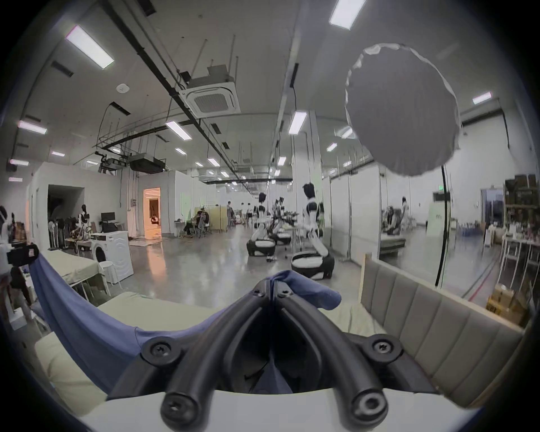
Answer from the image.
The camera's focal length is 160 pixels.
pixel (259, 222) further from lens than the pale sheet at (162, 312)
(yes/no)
Yes
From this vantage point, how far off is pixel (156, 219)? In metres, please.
6.68
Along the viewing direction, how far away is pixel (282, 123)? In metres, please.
6.40
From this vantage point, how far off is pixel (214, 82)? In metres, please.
2.03
